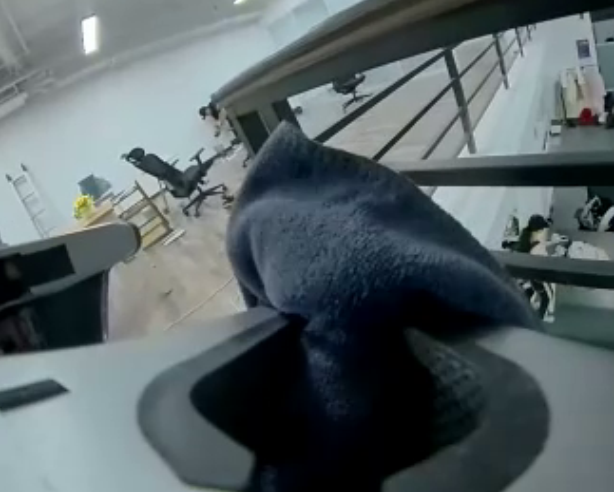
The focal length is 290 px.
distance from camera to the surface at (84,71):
448.3cm
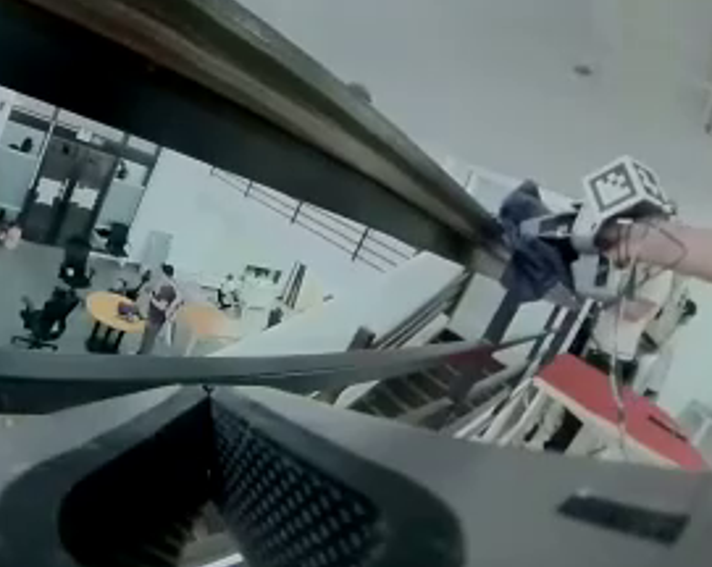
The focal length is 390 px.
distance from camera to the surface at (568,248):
54.8cm
